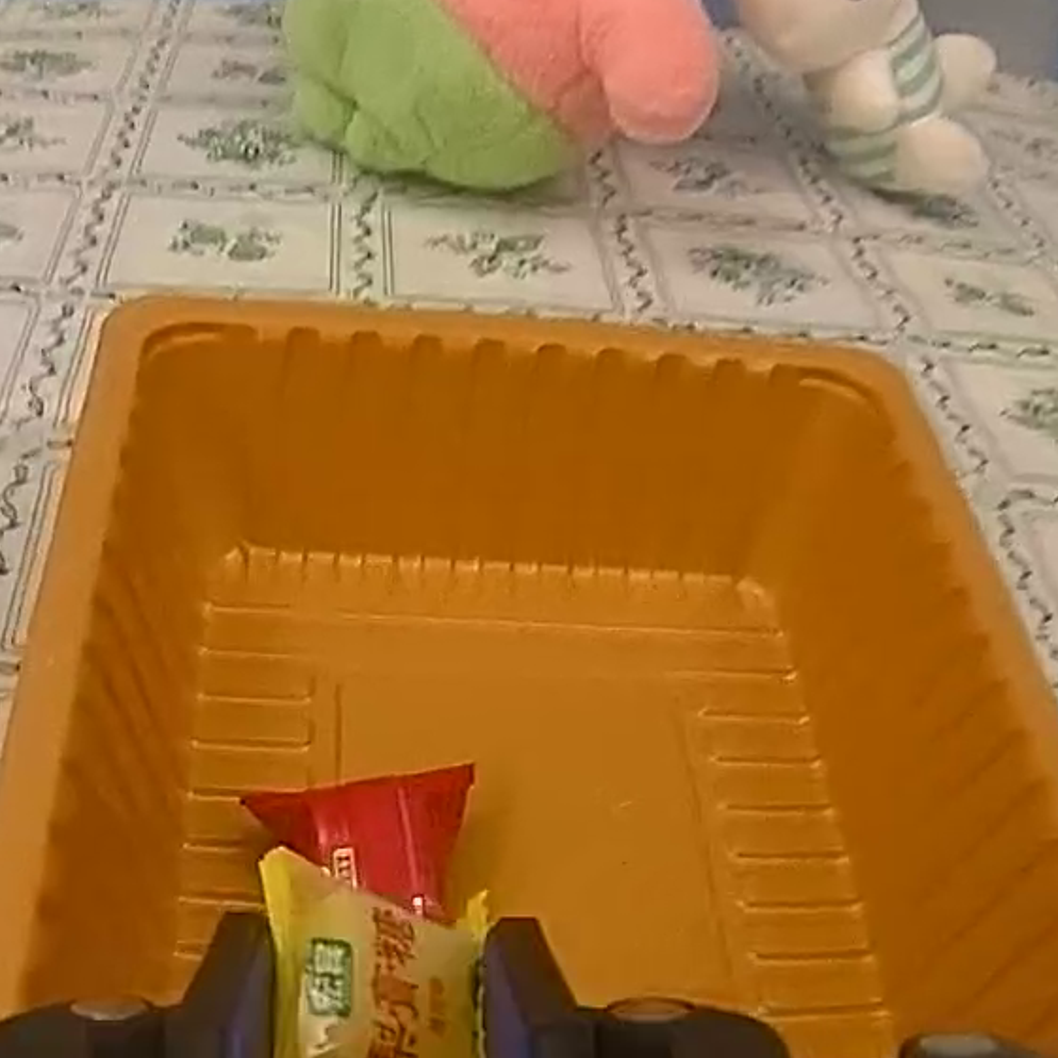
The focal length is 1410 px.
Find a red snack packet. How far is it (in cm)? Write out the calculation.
Position in the image: (380, 830)
Opposite edges: (242, 804), (456, 842)
Span in pixels = √((456 - 242)² + (842 - 804)²) = 217 px
Real span ≈ 4.5 cm
Distance from the camera = focal length · real span / span in pixels = 1410 · 4.5 / 217 = 29.2 cm
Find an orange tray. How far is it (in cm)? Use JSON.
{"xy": [704, 610], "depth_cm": 38.3}
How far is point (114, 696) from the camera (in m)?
0.284
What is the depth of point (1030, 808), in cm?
26.4
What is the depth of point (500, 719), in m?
0.349
